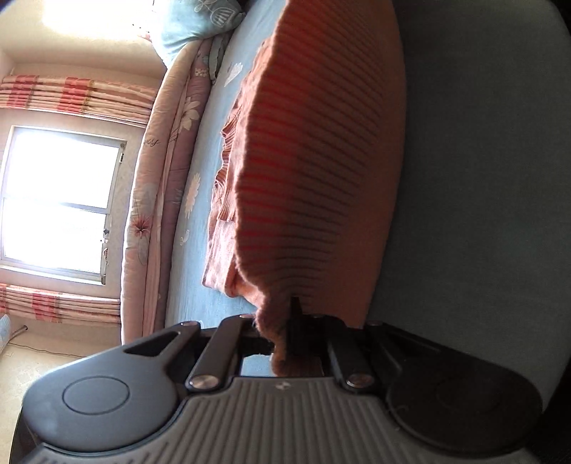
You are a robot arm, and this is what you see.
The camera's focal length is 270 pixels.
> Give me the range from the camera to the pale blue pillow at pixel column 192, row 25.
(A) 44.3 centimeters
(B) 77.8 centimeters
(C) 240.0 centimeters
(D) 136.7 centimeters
B
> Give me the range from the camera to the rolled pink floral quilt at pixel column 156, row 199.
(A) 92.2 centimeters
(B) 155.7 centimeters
A
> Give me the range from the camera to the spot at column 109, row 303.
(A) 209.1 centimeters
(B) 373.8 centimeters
A
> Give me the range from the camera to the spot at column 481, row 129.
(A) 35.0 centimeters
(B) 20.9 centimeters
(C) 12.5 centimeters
C
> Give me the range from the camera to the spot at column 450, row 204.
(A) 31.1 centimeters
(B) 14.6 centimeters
B
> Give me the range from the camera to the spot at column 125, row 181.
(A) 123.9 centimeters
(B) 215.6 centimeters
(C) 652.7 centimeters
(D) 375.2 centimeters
B
